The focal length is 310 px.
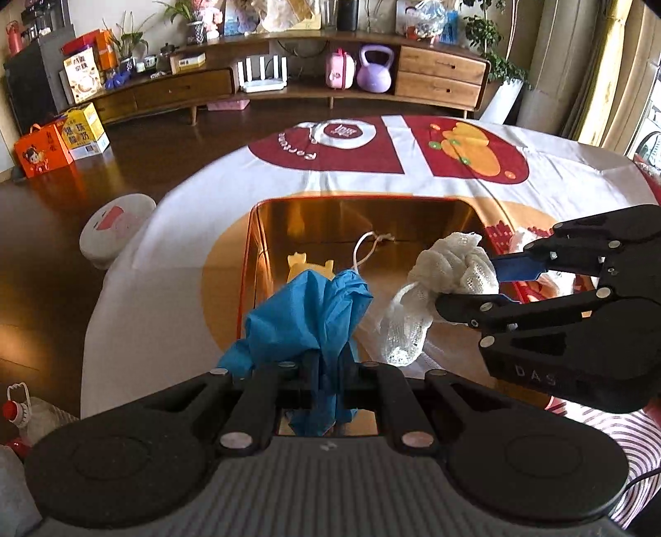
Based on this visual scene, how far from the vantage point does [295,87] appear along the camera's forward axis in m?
1.462

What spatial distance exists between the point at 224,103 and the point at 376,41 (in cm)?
91.9

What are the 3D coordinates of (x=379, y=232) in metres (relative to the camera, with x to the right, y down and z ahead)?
(0.046, -0.039, 0.271)

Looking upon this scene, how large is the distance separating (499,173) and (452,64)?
1.348 m

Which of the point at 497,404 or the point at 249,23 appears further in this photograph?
the point at 249,23

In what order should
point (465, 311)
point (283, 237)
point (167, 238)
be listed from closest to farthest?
point (465, 311)
point (283, 237)
point (167, 238)

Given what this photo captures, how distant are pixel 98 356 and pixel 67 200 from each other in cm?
155.7

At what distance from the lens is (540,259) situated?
0.155 m

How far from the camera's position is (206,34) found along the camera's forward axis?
1222 millimetres

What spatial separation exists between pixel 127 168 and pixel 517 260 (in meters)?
1.685

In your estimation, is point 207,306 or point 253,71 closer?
point 207,306

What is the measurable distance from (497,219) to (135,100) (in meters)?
1.836

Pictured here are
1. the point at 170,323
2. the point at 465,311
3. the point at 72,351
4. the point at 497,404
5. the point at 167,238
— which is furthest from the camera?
the point at 72,351

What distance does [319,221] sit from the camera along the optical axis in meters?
0.257

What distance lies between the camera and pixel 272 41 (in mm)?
1313

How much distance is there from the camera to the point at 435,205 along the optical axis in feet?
0.811

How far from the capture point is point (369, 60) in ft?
4.370

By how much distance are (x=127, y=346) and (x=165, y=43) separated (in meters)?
1.947

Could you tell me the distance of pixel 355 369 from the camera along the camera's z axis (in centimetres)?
11.1

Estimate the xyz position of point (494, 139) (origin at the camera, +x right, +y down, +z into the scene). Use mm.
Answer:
(309, -253, 475)

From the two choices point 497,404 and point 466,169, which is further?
point 466,169

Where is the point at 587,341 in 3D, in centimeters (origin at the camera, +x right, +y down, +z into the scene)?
(9.3, 2.4, 8.0)

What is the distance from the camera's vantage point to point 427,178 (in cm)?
37.1
